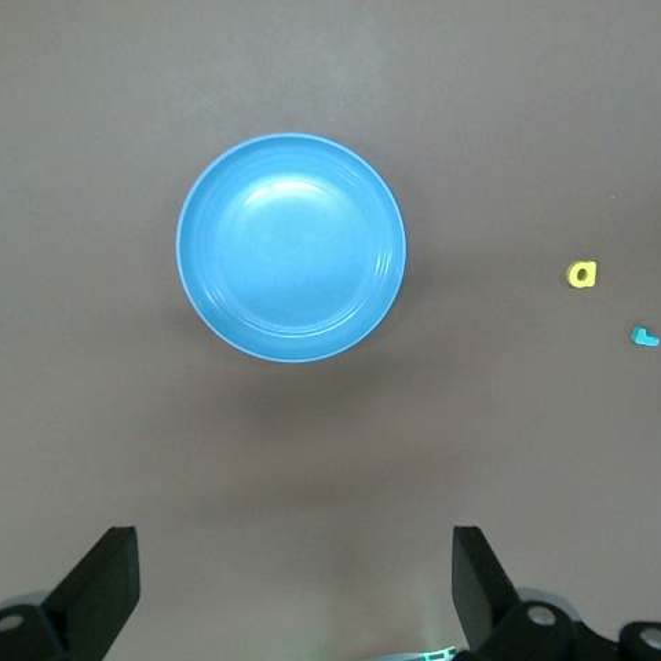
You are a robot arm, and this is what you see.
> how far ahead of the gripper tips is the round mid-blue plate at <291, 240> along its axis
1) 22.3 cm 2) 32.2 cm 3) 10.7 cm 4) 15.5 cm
2)
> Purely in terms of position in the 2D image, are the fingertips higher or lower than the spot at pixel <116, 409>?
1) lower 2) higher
1)
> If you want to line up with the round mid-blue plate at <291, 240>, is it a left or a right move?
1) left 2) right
1)
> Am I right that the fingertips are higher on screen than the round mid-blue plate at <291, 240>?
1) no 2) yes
1)
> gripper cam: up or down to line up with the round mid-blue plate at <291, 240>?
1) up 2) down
1)
